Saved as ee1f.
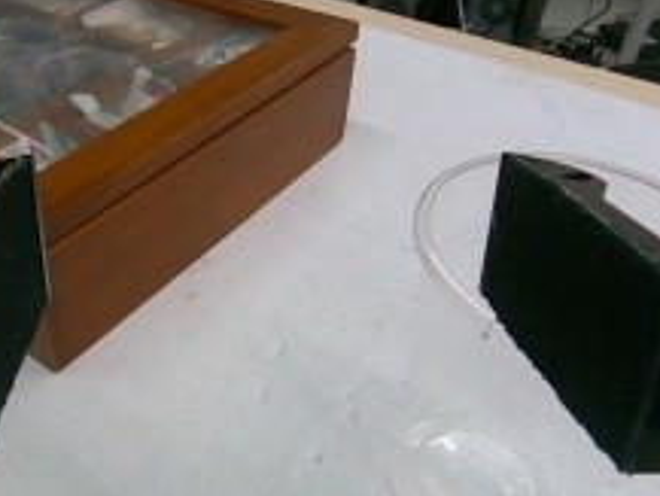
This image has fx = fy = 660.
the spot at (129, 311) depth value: 24 cm.
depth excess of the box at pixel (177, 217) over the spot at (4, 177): 15 cm.
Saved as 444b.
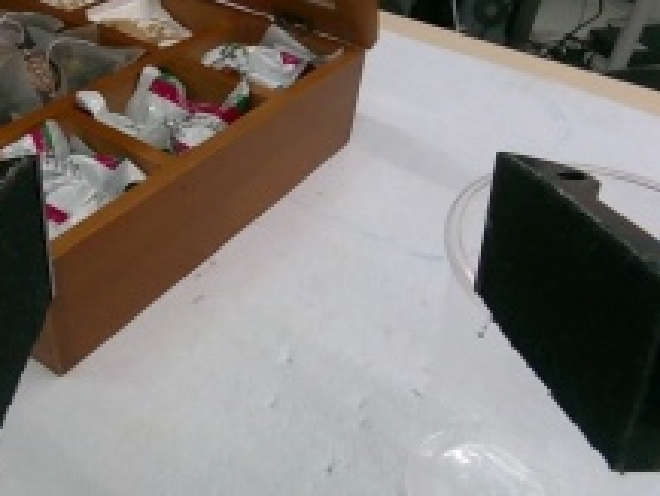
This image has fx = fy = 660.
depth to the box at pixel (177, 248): 24 cm.
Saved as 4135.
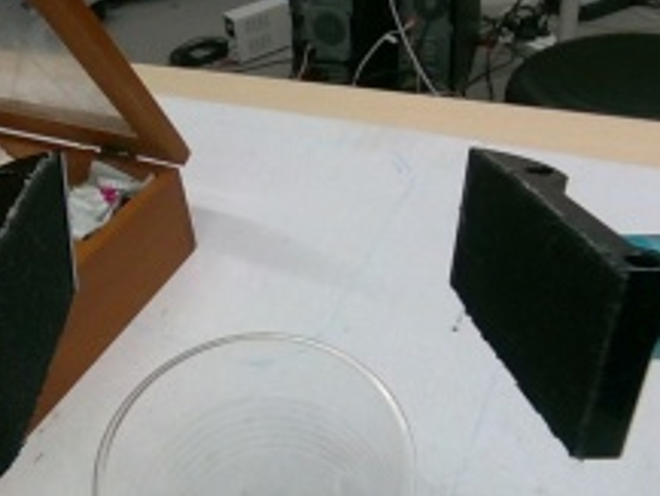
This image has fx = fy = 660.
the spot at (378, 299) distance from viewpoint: 31 cm.
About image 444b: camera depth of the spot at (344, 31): 31 cm.
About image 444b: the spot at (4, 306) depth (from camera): 9 cm.
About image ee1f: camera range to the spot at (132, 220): 21 cm.
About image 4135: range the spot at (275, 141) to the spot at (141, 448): 29 cm.
